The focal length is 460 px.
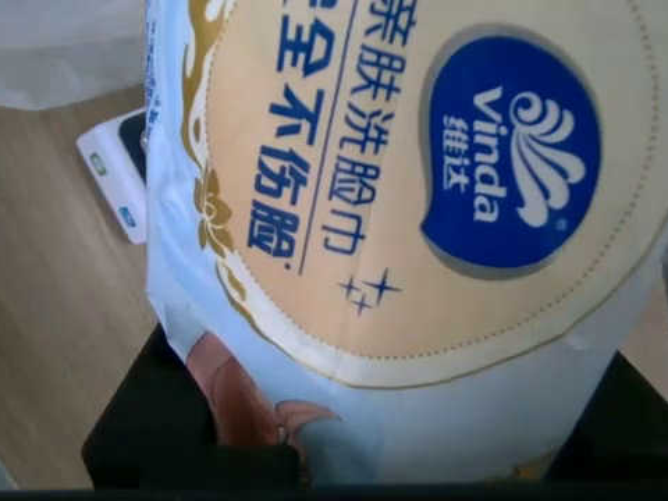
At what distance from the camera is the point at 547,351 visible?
0.062 metres

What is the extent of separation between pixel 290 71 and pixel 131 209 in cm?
31.8

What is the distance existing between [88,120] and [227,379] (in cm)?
34.6

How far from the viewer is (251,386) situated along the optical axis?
0.070 meters

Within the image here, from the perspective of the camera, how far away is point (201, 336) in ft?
0.234

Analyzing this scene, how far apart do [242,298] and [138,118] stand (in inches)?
11.65

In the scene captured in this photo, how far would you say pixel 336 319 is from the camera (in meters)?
0.061

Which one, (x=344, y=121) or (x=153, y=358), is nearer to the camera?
(x=344, y=121)

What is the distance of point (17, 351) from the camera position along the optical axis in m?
0.320

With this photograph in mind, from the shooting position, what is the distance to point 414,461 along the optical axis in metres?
0.069

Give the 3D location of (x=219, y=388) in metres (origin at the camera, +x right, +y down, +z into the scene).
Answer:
(-0.019, 0.023, 0.074)

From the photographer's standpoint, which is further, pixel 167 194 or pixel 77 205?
pixel 77 205

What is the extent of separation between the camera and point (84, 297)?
0.347 meters

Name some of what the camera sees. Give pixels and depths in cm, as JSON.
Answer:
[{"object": "pack", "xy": [429, 209], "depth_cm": 5.5}]

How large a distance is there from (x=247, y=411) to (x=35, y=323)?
0.330 m

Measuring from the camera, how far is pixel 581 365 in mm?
64

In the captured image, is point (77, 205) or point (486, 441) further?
point (77, 205)

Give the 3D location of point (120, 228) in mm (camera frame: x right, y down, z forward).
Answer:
(-176, -18, 363)
